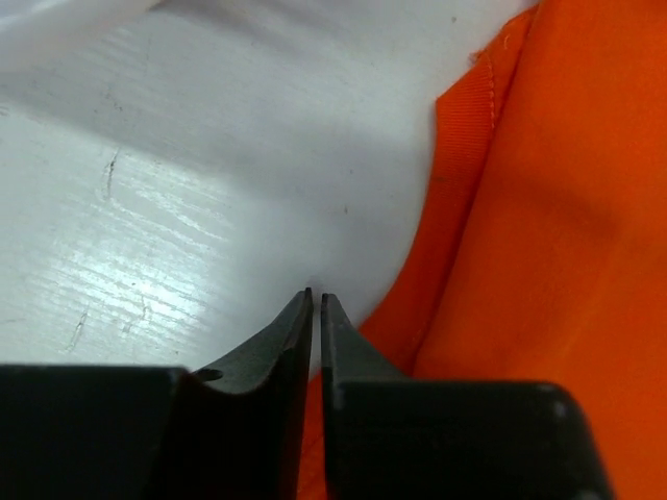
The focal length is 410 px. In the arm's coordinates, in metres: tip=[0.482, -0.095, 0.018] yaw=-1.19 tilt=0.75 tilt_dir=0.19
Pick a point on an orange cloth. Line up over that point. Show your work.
Orange cloth: at (534, 276)
Going straight down, the gripper lands at: (314, 299)
Offset right in the picture: about 0.073 m
Offset up in the picture: about 0.012 m
Picture right, in the arm's axes = (cos(yaw), sin(yaw)) = (cos(-1.19), sin(-1.19)) = (0.372, -0.928)
Picture up, in the arm's axes = (-sin(yaw), cos(yaw)) = (0.928, 0.372)
Move = offset right * picture right + offset up * picture up = 0.073 * (0.372, -0.928) + 0.012 * (0.928, 0.372) = (0.038, -0.063) m
New position = tip + move = (0.482, -0.095) + (0.038, -0.063) = (0.520, -0.158) m
Length of the move = sqrt(0.038^2 + (-0.063)^2) = 0.074 m
Lined up already (within 0.02 m)? 0.074 >= 0.02, so no
